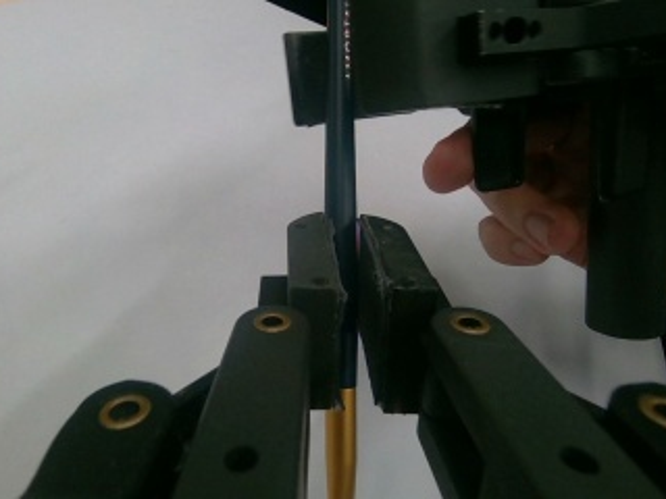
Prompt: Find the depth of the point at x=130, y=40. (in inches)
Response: 13.2 in.

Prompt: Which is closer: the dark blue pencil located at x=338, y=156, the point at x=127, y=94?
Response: The dark blue pencil located at x=338, y=156.

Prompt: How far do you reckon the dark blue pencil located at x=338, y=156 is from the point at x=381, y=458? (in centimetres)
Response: 12.1 cm.

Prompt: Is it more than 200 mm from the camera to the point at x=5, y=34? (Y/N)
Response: Y.

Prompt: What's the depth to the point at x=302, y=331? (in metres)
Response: 0.068 m.

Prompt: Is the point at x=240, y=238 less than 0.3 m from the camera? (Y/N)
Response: Y.

